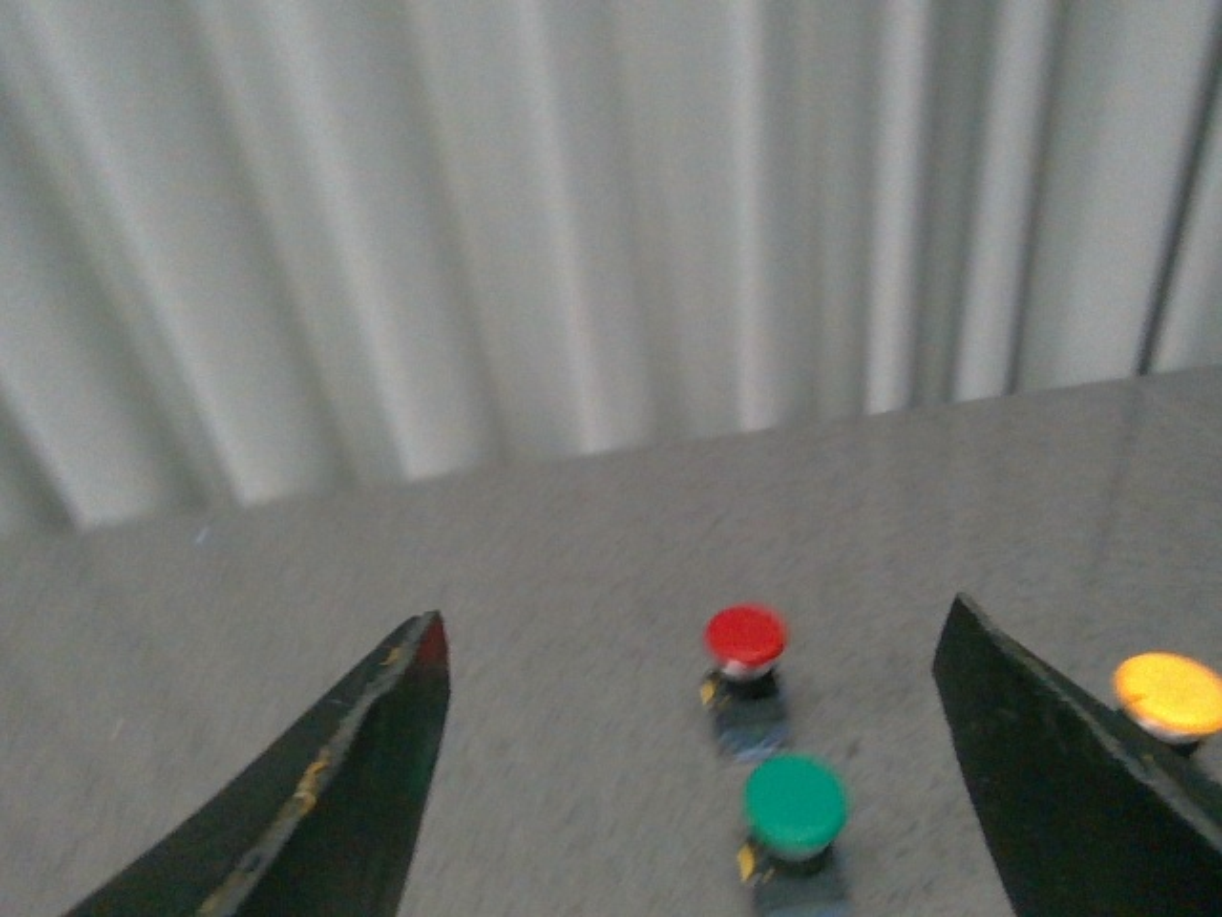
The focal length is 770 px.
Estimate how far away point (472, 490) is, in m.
0.654
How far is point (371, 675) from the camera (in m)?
0.082
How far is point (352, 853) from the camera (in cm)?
7.2
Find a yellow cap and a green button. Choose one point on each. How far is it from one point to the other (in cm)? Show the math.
Yellow cap: at (1169, 692), depth ≈ 29.5 cm
Green button: at (795, 803), depth ≈ 27.8 cm
Gap in the image plane ≈ 15.5 cm
Depth gap = 29.5 - 27.8 = 1.7 cm
Total distance = √(gap in the image plane² + depth gap²) = √(15.5² + 1.7²) = 15.6 cm
